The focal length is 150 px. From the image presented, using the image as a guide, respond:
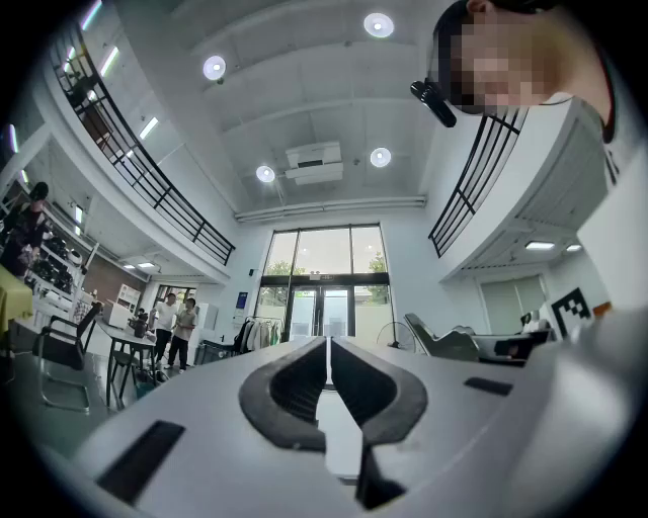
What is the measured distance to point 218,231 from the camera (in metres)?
4.178

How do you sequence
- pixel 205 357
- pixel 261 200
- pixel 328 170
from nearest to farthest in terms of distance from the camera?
1. pixel 205 357
2. pixel 328 170
3. pixel 261 200

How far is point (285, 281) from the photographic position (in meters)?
4.213

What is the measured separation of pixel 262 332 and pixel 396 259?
382.0 centimetres

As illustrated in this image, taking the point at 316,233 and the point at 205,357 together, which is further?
the point at 316,233

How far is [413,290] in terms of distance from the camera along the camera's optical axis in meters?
3.374

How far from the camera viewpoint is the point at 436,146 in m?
2.807

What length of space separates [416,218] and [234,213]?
628.4cm

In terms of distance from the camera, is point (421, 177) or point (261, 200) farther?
point (261, 200)

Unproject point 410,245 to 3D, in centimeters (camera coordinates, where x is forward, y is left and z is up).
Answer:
(396.7, -238.4, 38.6)

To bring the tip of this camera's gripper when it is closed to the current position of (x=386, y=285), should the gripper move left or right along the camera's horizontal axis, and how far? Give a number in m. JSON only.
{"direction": "right", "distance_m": 1.554}

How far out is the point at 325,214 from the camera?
482.7 centimetres

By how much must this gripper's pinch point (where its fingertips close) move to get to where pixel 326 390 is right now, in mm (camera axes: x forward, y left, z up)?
(2756, -7, -2964)

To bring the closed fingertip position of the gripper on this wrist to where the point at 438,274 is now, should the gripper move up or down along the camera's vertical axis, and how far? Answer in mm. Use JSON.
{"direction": "down", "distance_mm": 352}

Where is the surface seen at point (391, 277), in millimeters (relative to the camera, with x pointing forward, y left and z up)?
(3642, -1643, -472)

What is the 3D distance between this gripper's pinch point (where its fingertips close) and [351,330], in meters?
3.718

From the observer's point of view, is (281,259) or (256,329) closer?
(256,329)

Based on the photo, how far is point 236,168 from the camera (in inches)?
176.20

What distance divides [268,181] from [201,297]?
431.8 centimetres

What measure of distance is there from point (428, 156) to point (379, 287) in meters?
3.772

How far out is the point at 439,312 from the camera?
118.37 inches

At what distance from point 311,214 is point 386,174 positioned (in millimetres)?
2870

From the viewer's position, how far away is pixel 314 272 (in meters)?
4.283

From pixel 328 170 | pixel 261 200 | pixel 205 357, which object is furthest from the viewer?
pixel 261 200

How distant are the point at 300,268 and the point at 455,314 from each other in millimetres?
4265

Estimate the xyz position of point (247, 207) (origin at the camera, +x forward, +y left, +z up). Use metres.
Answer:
(5.441, 3.073, 2.012)

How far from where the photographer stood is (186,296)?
441.8cm
